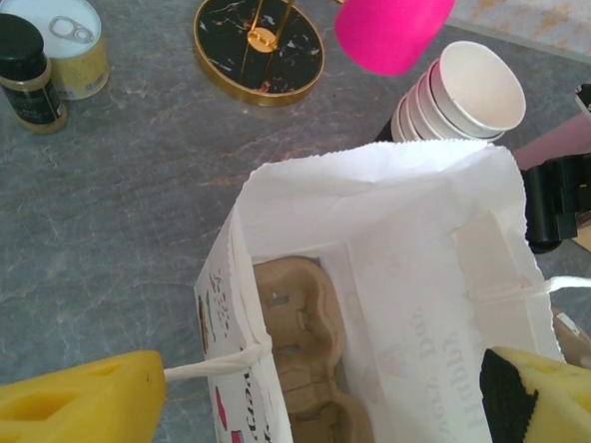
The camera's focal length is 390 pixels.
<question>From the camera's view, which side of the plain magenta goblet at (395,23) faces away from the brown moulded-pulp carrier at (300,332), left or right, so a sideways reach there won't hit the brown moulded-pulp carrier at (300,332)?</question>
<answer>right</answer>
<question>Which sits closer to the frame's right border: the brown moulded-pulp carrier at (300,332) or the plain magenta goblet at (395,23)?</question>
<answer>the plain magenta goblet</answer>
